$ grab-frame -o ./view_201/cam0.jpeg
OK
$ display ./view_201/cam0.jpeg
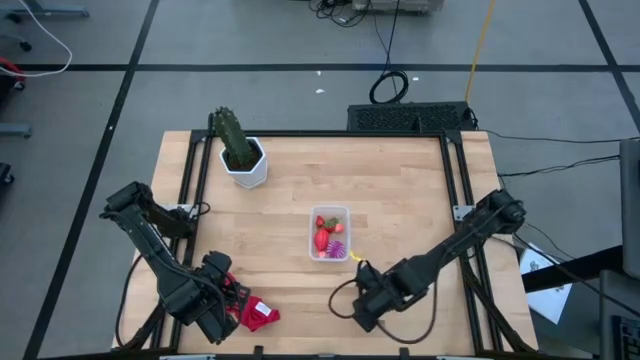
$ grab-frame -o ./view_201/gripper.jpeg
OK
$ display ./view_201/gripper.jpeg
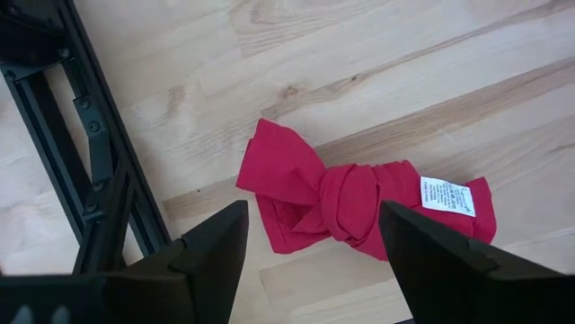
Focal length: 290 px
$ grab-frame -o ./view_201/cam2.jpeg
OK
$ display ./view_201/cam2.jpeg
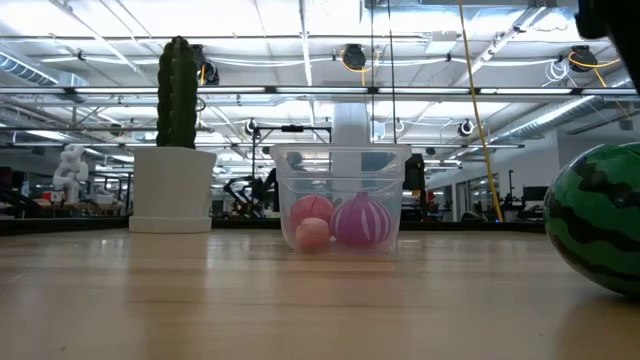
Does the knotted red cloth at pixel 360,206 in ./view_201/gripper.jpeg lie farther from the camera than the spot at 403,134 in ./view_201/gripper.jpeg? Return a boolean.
false
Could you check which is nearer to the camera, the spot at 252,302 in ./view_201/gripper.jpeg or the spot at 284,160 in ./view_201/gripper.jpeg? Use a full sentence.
Between the spot at 252,302 in ./view_201/gripper.jpeg and the spot at 284,160 in ./view_201/gripper.jpeg, the lens is nearest to the spot at 284,160 in ./view_201/gripper.jpeg.
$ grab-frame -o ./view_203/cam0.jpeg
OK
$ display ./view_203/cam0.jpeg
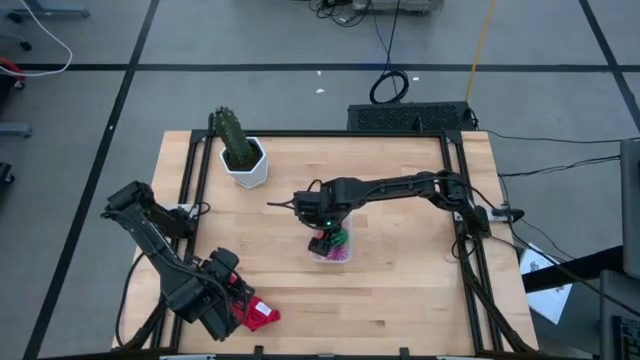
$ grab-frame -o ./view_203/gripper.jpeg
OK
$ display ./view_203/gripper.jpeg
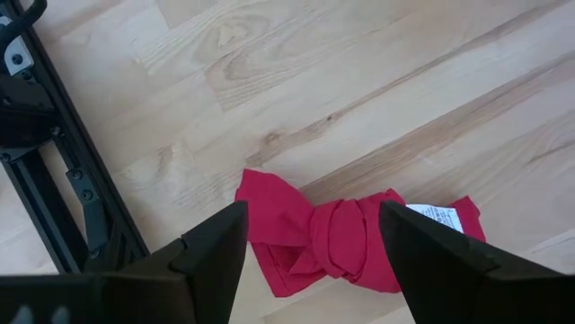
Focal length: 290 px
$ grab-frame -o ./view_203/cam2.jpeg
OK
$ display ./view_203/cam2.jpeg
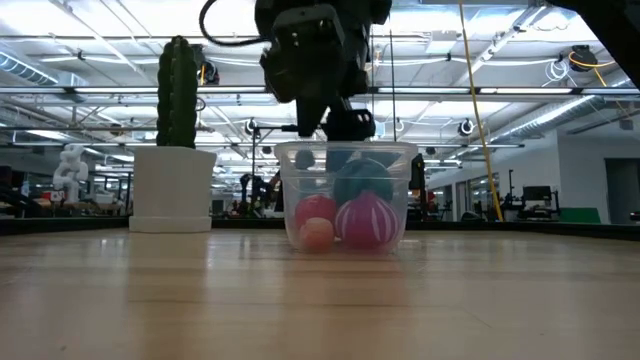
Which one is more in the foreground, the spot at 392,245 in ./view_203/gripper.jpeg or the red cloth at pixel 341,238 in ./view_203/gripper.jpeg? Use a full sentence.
Between the spot at 392,245 in ./view_203/gripper.jpeg and the red cloth at pixel 341,238 in ./view_203/gripper.jpeg, the one that comes first in depth is the spot at 392,245 in ./view_203/gripper.jpeg.
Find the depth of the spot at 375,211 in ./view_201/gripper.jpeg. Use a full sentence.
The camera is separated from the spot at 375,211 in ./view_201/gripper.jpeg by 21.8 centimeters.
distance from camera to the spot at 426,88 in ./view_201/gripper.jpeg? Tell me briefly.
The depth of the spot at 426,88 in ./view_201/gripper.jpeg is 24.9 centimeters.
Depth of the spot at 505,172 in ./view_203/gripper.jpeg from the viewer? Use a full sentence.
From the lens, the spot at 505,172 in ./view_203/gripper.jpeg is about 25.8 centimeters away.
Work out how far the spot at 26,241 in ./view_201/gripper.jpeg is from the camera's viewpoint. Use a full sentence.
The camera sees the spot at 26,241 in ./view_201/gripper.jpeg at a depth of 29.7 centimeters.
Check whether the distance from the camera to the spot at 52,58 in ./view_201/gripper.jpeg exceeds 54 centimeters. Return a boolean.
false
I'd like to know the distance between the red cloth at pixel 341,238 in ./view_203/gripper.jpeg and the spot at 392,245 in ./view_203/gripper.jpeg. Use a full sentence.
The direct distance between the red cloth at pixel 341,238 in ./view_203/gripper.jpeg and the spot at 392,245 in ./view_203/gripper.jpeg works out to 13.1 centimeters.
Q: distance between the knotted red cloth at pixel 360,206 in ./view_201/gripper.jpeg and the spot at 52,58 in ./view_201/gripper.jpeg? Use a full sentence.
The Euclidean distance from the knotted red cloth at pixel 360,206 in ./view_201/gripper.jpeg to the spot at 52,58 in ./view_201/gripper.jpeg measures 28.2 centimeters.
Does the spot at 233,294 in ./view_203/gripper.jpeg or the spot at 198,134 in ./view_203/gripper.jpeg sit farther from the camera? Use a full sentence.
Of the spot at 233,294 in ./view_203/gripper.jpeg and the spot at 198,134 in ./view_203/gripper.jpeg, the one sitting further away is the spot at 198,134 in ./view_203/gripper.jpeg.
